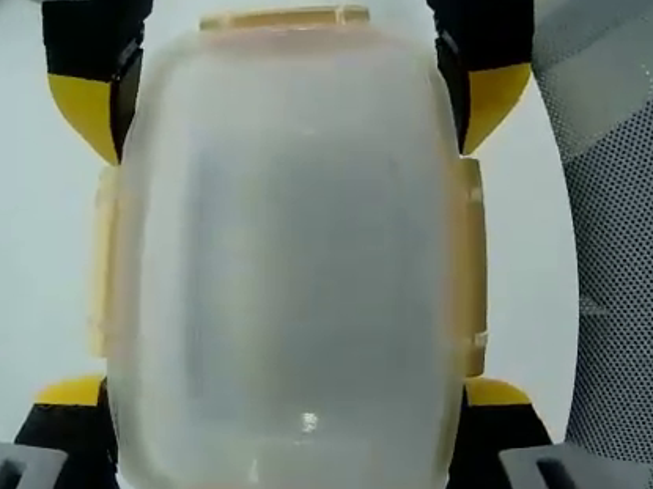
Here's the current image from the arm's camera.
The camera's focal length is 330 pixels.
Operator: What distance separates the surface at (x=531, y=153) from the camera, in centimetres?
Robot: approximately 16.7 cm
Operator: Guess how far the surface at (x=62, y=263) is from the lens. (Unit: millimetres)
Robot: approximately 161 mm
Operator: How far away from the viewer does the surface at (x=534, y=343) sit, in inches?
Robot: approximately 6.0 in
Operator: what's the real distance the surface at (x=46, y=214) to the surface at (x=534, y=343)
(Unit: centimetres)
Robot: approximately 31.2 cm
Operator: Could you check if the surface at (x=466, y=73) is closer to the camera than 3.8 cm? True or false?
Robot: false
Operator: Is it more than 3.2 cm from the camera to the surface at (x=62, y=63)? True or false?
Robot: true
